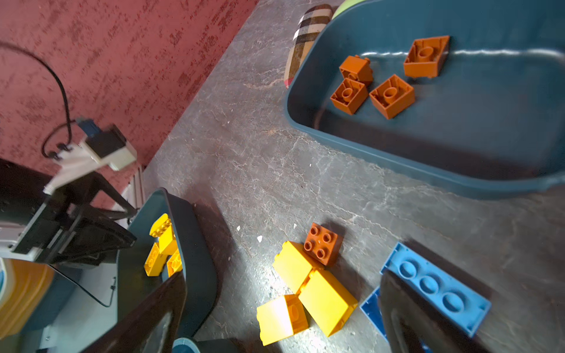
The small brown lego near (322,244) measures 0.035 m across.
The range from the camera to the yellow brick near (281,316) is 0.196 m.
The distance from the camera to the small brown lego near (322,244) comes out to 0.208 m.
